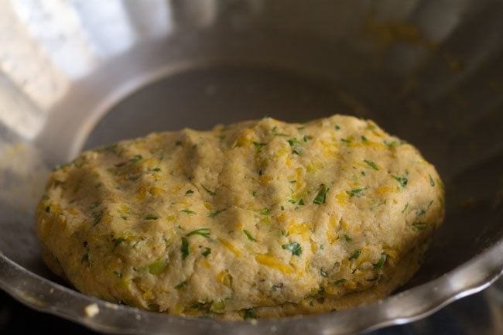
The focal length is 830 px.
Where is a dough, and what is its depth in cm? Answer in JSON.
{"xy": [244, 217], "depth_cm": 32.7}
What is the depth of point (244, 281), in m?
0.318
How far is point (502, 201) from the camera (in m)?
0.385
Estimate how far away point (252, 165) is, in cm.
35.0
